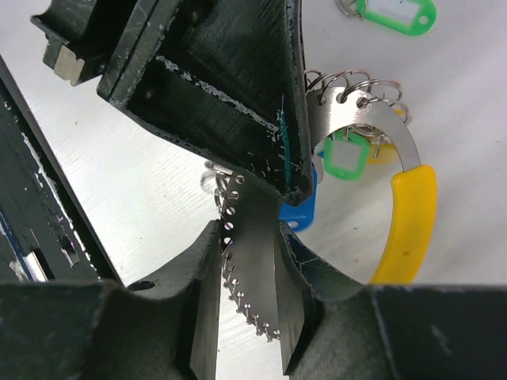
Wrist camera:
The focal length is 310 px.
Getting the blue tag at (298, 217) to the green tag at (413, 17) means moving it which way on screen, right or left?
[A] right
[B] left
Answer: [A] right
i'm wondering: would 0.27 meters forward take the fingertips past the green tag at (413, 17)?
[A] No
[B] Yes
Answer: [B] Yes
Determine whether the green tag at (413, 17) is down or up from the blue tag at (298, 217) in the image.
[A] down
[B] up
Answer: [B] up
